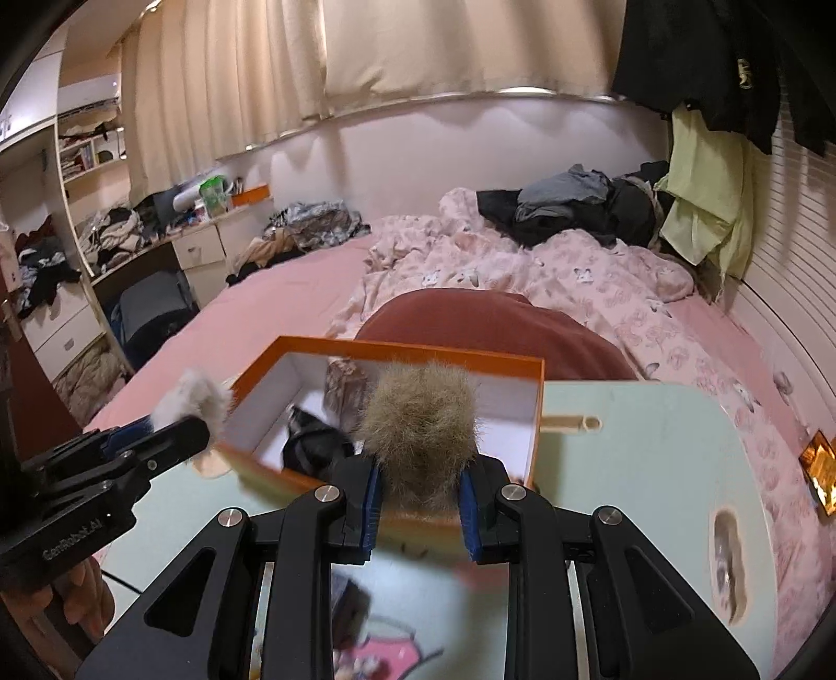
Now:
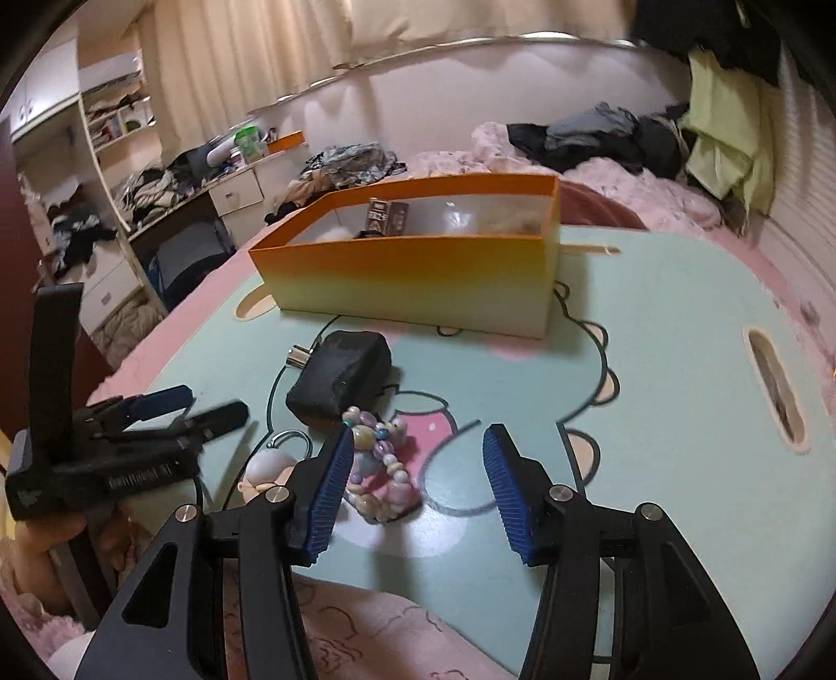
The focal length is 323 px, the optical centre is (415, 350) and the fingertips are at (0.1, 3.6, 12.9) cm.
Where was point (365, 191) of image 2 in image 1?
[323, 343]
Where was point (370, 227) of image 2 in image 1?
[326, 406]
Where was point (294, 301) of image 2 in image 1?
[253, 479]
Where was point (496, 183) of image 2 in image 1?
[473, 358]
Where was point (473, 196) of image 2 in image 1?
[444, 369]
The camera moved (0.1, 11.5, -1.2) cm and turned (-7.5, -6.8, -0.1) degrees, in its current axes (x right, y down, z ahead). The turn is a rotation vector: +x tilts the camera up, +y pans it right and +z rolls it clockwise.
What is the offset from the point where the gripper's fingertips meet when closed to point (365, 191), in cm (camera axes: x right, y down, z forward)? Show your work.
Same point in image 1: (323, 343)
Lens distortion: too large to triangulate
Depth by eye ≈ 29.1 cm
Right of the camera ≈ -5.0 cm
Down from the camera ≈ -15.9 cm
From the fingertips = (right, down, depth) - fingertips = (-5.0, -15.9, 29.1) - (0.1, 3.6, 12.9) = (-5.1, -19.5, 16.2) cm
Between the fingers? no
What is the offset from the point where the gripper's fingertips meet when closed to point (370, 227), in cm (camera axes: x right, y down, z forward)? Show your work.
Same point in image 1: (326, 406)
Lens distortion: small
Without the rotation = (326, 406) rotated by (7.5, 6.8, 0.1) degrees = (367, 362)
Shift in y = 362 - 227 = 135 px
Pixels from centre = 362 - 350 = 12 px
Depth = (focal length · move down - pixels from centre · move ahead) / shift = (323 · 11.5 - 12 · (-1.2)) / 135 = (3714.5 - (-14.4)) / 135 = 3728.9 / 135 = 27.6 cm
Right of the camera ≈ -4.1 cm
Down from the camera ≈ -11.1 cm
From the fingertips = (right, down, depth) - fingertips = (-4.1, -11.1, 27.6) - (0.1, 3.6, 12.9) = (-4.2, -14.7, 14.7) cm
Between the fingers? no
